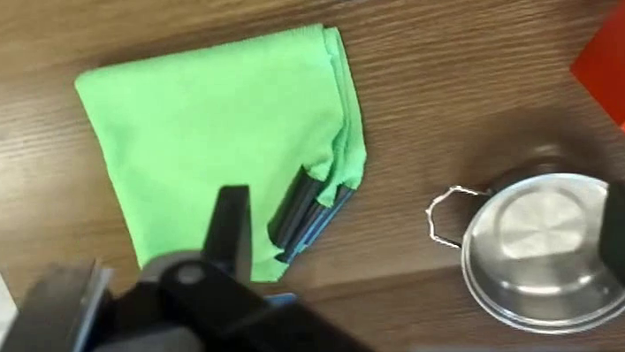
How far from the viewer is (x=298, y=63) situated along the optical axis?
13.81 inches

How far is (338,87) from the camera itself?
0.36m

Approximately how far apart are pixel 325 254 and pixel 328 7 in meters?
0.16

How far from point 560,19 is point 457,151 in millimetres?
92

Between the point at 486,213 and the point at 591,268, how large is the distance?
0.07m

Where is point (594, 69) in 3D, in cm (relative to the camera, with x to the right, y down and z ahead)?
(13.9, -5.3, 31.5)

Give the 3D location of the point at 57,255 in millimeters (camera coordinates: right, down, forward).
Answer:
(-174, 54, 450)

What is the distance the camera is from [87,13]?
36.9 cm

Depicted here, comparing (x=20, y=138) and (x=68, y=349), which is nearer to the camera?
(x=68, y=349)

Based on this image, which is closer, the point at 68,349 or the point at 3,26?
the point at 68,349

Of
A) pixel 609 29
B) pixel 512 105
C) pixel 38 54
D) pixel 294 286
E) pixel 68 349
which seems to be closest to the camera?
pixel 68 349

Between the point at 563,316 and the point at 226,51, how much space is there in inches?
9.69

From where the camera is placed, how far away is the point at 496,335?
0.42 m

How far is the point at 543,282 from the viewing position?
382 millimetres

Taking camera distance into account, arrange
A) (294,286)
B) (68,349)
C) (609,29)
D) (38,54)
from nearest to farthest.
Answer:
(68,349), (609,29), (38,54), (294,286)

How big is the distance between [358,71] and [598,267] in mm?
176

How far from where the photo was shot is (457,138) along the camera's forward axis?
370 millimetres

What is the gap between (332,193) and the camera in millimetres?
374

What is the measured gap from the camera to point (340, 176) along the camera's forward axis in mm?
374

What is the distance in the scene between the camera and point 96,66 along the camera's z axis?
1.255 feet

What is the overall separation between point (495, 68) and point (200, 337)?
28.5cm

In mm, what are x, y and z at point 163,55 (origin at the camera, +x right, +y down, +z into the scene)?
(-86, -70, 373)
